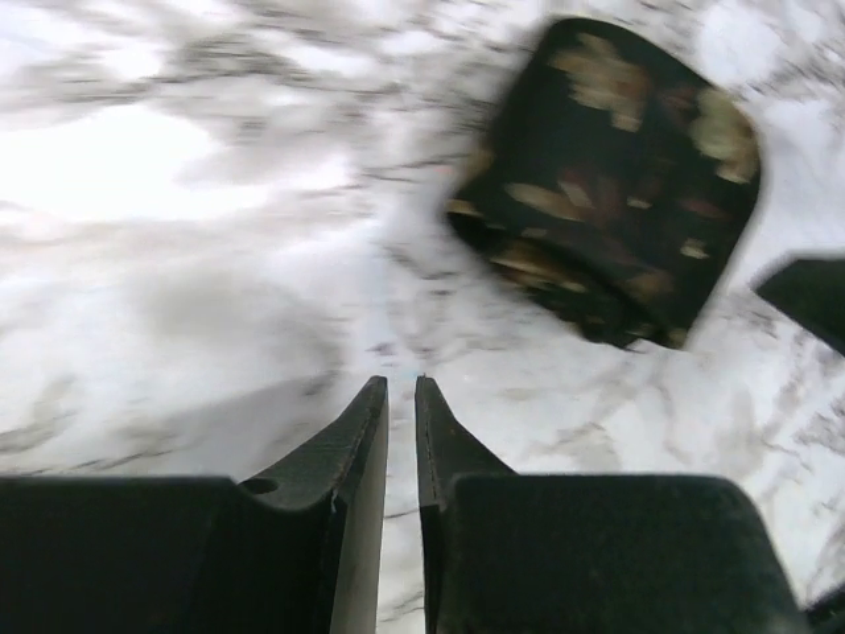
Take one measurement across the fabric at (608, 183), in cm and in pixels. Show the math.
Physical size ≈ 8.6 cm
Opposite edges: (494, 117), (729, 254)
Size in pixels = √((729 - 494)² + (254 - 117)²) = 272 px
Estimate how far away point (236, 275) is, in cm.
16.2
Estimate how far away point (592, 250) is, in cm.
14.6
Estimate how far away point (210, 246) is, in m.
0.16
